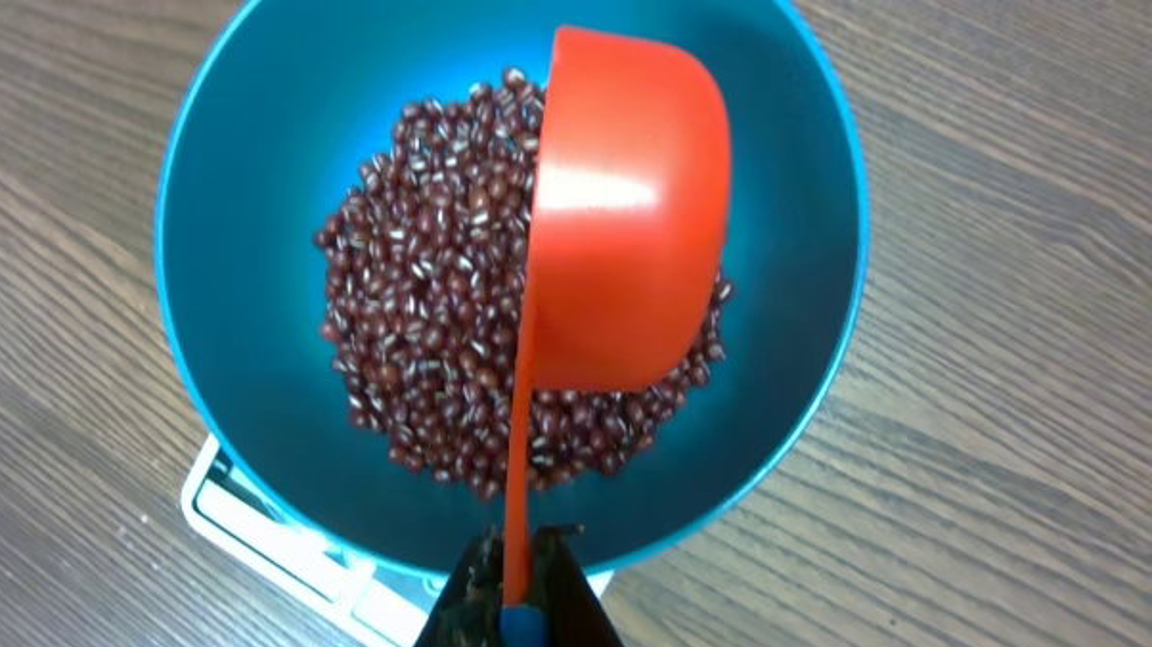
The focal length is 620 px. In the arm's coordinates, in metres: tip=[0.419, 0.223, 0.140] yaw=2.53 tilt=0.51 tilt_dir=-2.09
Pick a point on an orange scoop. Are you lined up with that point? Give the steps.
Orange scoop: at (636, 136)
Spot straight below the gripper: (551, 486)
Gap right in the picture ≈ 0.014 m
Gap up in the picture ≈ 0.061 m
Picture right, in the arm's axes = (cos(yaw), sin(yaw)) = (cos(2.53), sin(2.53)) = (-0.819, 0.574)
Picture up, in the arm's axes = (-sin(yaw), cos(yaw)) = (-0.574, -0.819)
Move = gap right × picture right + gap up × picture up = 0.014 × (-0.819, 0.574) + 0.061 × (-0.574, -0.819) = (-0.046, -0.042) m
Target = tip + move = (0.419, 0.223) + (-0.046, -0.042) = (0.373, 0.181) m
Length of the move = √((-0.046)² + (-0.042)²) = 0.062 m
Lined up (within 0.02 m)? 0.062 ≥ 0.02, so no
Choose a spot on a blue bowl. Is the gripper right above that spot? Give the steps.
Blue bowl: at (316, 66)
Spot straight below the gripper: (551, 486)
Gap right in the picture ≈ -0.066 m
Gap up in the picture ≈ 0.119 m
Picture right, in the arm's axes = (cos(yaw), sin(yaw)) = (cos(2.53), sin(2.53)) = (-0.819, 0.574)
Picture up, in the arm's axes = (-sin(yaw), cos(yaw)) = (-0.574, -0.819)
Move = gap right × picture right + gap up × picture up = -0.066 × (-0.819, 0.574) + 0.119 × (-0.574, -0.819) = (-0.014, -0.135) m
Target = tip + move = (0.419, 0.223) + (-0.014, -0.135) = (0.405, 0.088) m
Length of the move = √((-0.014)² + (-0.135)²) = 0.136 m
Lined up (within 0.02 m)? 0.136 ≥ 0.02, so no
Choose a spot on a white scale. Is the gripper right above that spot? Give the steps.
White scale: at (372, 600)
Spot straight below the gripper: (551, 486)
Gap right in the picture ≈ -0.066 m
Gap up in the picture ≈ -0.049 m
Picture right, in the arm's axes = (cos(yaw), sin(yaw)) = (cos(2.53), sin(2.53)) = (-0.819, 0.574)
Picture up, in the arm's axes = (-sin(yaw), cos(yaw)) = (-0.574, -0.819)
Move = gap right × picture right + gap up × picture up = -0.066 × (-0.819, 0.574) + (-0.049) × (-0.574, -0.819) = (0.082, 0.002) m
Target = tip + move = (0.419, 0.223) + (0.082, 0.002) = (0.501, 0.225) m
Length of the move = √(0.082² + 0.002²) = 0.082 m
Lined up (within 0.02 m)? 0.082 ≥ 0.02, so no
